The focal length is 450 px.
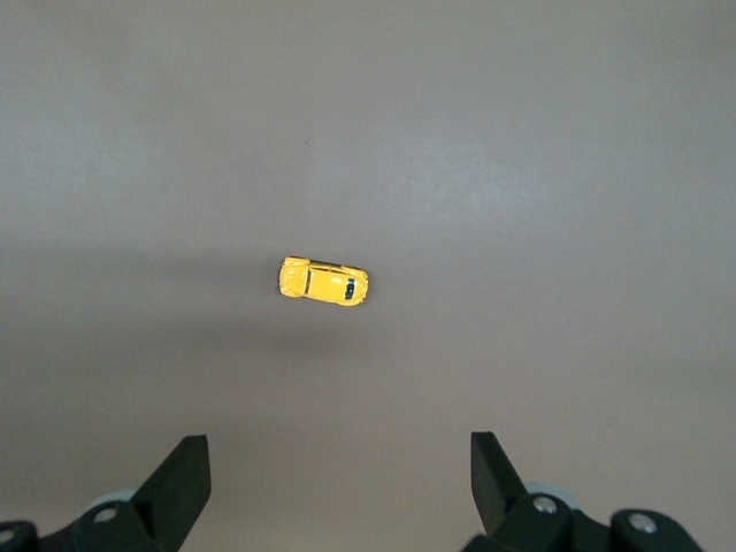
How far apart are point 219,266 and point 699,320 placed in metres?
0.594

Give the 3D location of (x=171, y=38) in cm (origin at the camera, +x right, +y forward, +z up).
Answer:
(-22.9, 50.8, 27.6)

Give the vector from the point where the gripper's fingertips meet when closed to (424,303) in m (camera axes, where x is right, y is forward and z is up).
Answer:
(0.077, 0.383, 0.029)

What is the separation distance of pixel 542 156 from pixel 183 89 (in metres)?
0.427

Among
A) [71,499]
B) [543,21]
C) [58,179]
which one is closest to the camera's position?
[543,21]

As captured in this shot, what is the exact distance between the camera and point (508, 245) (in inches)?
21.04

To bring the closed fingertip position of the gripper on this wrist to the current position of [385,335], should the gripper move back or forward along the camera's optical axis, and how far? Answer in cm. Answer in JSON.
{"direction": "forward", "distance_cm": 38.9}

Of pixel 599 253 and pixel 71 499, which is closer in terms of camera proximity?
pixel 599 253

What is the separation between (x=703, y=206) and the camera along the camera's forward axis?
0.523 meters

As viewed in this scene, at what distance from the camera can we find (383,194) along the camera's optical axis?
530 millimetres

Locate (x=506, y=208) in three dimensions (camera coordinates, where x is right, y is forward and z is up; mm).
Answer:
(161, 529, 82)

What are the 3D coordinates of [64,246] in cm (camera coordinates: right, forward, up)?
(-37.8, 54.5, 3.9)

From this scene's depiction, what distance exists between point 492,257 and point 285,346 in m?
0.278

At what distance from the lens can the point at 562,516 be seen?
0.329ft

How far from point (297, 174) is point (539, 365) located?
14.92 inches

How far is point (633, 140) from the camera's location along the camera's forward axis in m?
0.514

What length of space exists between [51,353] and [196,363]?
0.188m

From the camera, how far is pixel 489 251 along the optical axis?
0.536 m

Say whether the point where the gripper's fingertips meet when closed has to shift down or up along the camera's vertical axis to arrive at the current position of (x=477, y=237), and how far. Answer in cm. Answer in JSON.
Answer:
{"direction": "up", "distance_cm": 10.8}

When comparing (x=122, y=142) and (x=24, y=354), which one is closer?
(x=122, y=142)

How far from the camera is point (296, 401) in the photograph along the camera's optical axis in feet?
1.860

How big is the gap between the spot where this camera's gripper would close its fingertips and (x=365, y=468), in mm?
454

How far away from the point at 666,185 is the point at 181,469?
587mm

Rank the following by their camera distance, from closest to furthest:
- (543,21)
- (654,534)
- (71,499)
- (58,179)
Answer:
(654,534) → (543,21) → (58,179) → (71,499)

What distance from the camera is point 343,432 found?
0.571 meters

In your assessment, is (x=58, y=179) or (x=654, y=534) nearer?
(x=654, y=534)

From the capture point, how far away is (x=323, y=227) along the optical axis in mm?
537
